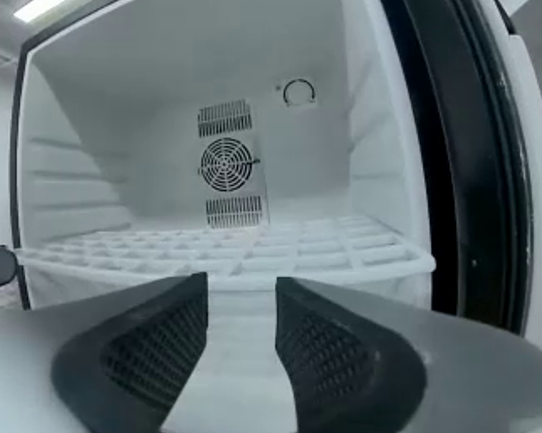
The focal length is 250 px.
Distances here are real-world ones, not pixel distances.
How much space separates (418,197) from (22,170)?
36.3cm

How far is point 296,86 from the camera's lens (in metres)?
0.332

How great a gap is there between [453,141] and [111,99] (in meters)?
0.425

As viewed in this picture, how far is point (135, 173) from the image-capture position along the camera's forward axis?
0.385m

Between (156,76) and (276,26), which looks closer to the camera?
(276,26)

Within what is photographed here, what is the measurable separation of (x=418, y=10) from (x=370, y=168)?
139 mm

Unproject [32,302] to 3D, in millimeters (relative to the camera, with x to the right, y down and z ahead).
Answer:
(-256, 113, 215)

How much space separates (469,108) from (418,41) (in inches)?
2.11

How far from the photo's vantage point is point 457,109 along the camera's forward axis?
0.102 metres

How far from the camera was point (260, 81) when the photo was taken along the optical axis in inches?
13.08

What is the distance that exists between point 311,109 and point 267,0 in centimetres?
17.1

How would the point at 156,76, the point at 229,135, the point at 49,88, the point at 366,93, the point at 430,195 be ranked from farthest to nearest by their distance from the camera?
1. the point at 229,135
2. the point at 156,76
3. the point at 49,88
4. the point at 366,93
5. the point at 430,195

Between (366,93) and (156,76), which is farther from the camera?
(156,76)

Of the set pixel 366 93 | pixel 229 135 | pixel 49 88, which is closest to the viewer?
pixel 366 93

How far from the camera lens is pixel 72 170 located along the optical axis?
268mm

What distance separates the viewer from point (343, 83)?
0.840 feet

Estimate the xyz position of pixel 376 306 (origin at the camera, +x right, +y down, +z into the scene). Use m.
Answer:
(0.036, 0.031, 0.086)

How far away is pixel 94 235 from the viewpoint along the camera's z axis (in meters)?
0.297

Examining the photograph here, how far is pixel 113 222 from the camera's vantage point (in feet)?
1.134

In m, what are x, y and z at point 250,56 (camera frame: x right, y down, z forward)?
(-0.022, -0.200, 0.275)

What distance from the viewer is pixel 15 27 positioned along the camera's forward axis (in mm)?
1361

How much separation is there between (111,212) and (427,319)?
394mm

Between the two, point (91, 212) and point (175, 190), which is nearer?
point (91, 212)
